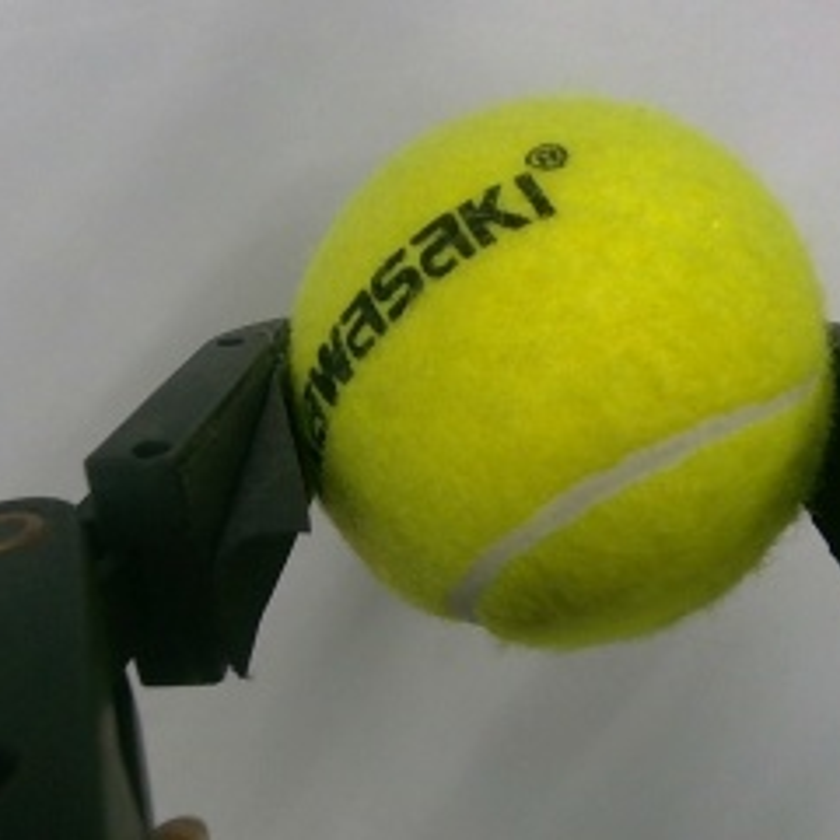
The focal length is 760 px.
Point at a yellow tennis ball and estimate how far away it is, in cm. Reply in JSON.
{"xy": [558, 348], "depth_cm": 6.4}
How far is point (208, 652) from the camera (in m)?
0.08
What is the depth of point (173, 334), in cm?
15.9
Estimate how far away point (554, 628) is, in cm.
7.7
